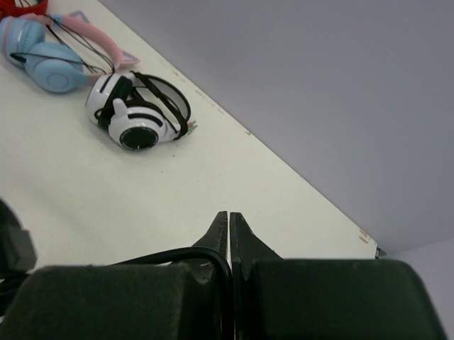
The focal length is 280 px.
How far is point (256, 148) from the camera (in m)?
0.689
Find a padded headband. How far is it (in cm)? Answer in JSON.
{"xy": [78, 25], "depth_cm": 57.7}
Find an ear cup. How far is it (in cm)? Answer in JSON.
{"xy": [57, 76], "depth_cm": 46.9}
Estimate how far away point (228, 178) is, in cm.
60.4
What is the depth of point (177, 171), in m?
0.552
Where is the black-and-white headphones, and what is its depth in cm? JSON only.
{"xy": [136, 123], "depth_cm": 46.0}
